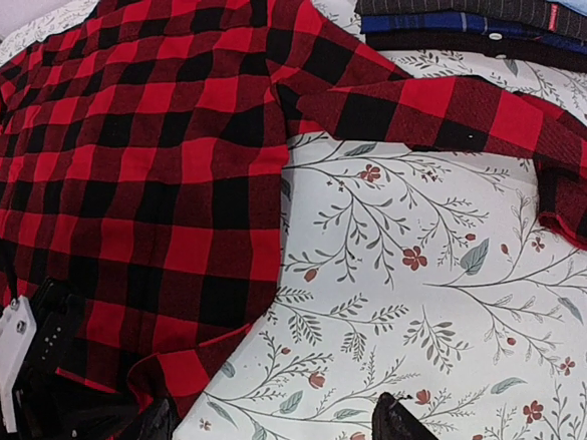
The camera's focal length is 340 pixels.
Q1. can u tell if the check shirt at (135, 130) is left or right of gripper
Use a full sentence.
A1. From the hand's current position, the check shirt at (135, 130) is to the left.

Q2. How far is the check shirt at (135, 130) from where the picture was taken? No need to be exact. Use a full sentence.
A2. The z-distance from the camera to the check shirt at (135, 130) is 329 millimetres.

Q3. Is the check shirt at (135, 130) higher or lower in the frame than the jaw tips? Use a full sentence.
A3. The check shirt at (135, 130) is higher in the frame.

